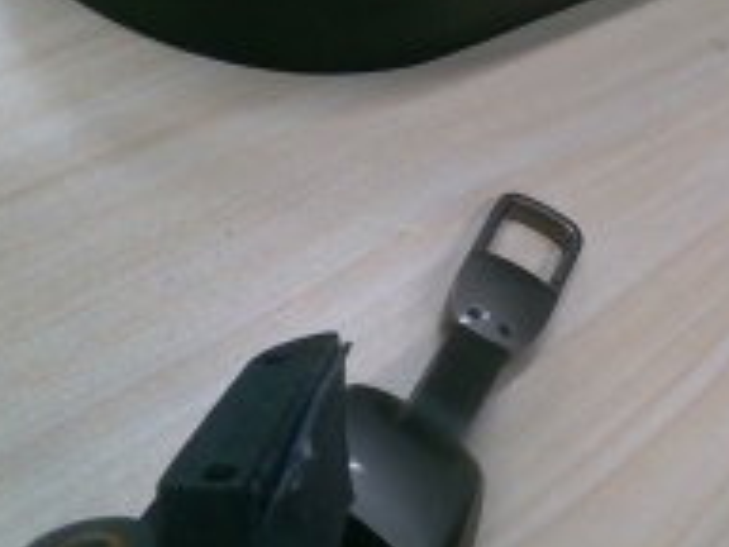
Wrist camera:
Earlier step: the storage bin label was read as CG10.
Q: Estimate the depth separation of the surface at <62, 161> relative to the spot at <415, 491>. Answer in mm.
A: 46 millimeters.
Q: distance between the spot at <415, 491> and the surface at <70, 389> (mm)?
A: 63 millimeters.
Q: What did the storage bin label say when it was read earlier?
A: The storage bin label said CG10.
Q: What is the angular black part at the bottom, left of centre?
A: Part of the gripper
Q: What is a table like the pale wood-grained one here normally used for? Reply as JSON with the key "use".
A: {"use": "holding things up on a flat surface for work or meals"}
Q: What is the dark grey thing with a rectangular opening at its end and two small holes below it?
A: It is a smooth dark grey item with a narrow neck and a loop at one end, but I can't tell exactly what it is.
